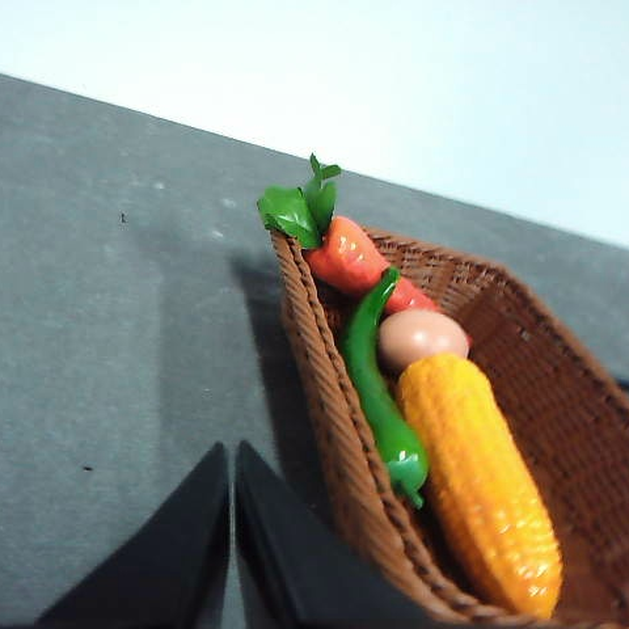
Prompt: Relative to the gripper, where exactly is the corn at column 484, row 484: left/right, above/below, ahead/behind?
(A) right 11 cm, then up 9 cm, then forward 11 cm
(B) left 11 cm, then up 9 cm, then forward 11 cm
(C) right 11 cm, then down 9 cm, then forward 11 cm
(D) left 11 cm, then down 9 cm, then forward 11 cm
Response: (C)

Prompt: I need the distance between the fingertips and the brown wicker basket at column 328, row 393.
(A) 14 cm
(B) 8 cm
(C) 47 cm
(D) 26 cm
Response: (A)

